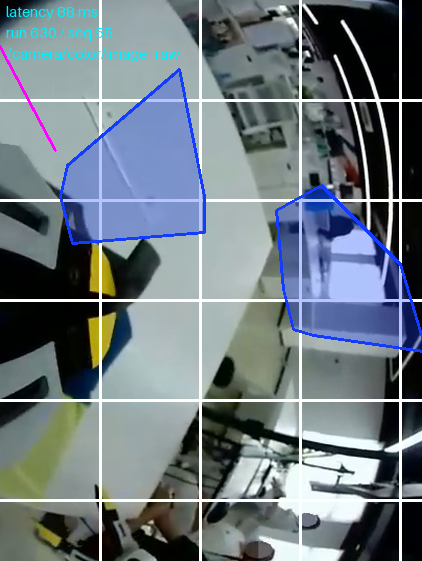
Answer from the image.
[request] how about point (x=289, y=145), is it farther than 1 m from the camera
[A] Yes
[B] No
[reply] [A]
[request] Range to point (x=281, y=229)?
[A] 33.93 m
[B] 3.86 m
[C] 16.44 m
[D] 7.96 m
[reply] [B]
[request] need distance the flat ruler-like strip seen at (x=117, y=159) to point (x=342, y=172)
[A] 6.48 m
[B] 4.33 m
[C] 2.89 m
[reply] [A]
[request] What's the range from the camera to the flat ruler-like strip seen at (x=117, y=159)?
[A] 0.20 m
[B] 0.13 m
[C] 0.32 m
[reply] [C]
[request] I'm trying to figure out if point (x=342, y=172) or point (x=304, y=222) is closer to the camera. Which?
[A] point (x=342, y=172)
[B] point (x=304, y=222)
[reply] [B]
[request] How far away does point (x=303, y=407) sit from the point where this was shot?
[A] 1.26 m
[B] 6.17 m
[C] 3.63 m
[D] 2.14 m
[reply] [C]
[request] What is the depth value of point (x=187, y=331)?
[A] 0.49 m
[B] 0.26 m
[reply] [A]
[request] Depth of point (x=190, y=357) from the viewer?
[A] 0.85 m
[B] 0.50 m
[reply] [B]
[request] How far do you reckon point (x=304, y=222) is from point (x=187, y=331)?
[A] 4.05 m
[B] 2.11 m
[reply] [B]
